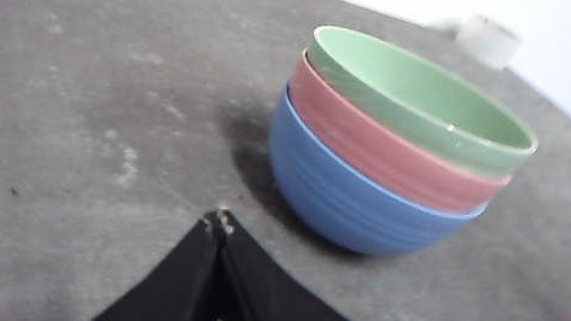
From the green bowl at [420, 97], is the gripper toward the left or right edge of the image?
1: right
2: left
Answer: 2
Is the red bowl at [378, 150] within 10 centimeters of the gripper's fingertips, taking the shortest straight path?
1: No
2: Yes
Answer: 1
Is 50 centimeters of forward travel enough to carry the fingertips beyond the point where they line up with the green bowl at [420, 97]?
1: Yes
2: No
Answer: 1
